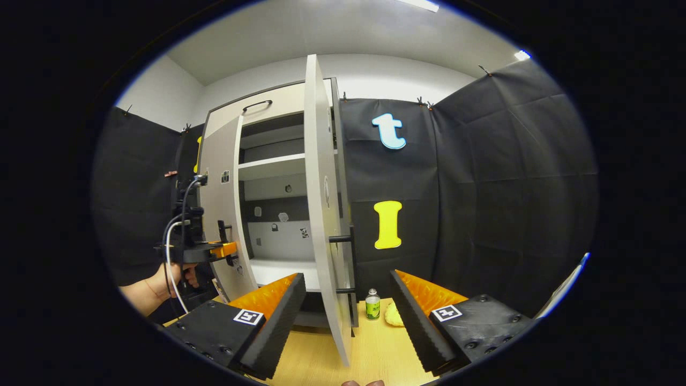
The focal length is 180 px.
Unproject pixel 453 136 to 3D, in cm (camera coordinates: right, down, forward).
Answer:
(33.9, -21.5, 42.4)

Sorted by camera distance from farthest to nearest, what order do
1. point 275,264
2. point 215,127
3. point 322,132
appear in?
1. point 275,264
2. point 215,127
3. point 322,132

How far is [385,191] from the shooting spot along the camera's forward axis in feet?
1.563

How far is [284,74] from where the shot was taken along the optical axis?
0.576 metres

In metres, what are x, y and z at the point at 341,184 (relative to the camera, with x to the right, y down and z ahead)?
(-0.003, -0.018, 0.211)

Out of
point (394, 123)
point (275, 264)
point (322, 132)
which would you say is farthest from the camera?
point (394, 123)

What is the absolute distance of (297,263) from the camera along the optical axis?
1.200 feet

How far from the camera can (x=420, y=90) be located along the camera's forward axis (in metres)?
0.557

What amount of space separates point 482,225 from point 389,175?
31.5 cm

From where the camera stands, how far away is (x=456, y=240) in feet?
1.345

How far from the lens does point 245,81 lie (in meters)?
0.578

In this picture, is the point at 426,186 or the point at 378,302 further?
the point at 426,186

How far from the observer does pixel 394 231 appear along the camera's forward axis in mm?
471

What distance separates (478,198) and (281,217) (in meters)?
0.515

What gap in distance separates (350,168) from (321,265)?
16.08 inches

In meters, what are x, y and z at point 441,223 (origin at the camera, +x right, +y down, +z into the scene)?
(0.298, 0.090, 0.457)

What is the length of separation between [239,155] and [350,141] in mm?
316

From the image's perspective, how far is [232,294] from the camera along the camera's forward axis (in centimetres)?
22.4

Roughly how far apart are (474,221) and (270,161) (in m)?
0.502

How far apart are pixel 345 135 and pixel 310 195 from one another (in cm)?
43.9

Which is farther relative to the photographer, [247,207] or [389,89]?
[389,89]

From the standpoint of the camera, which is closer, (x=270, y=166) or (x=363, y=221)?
(x=270, y=166)

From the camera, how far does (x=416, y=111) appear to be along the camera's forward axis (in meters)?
0.503
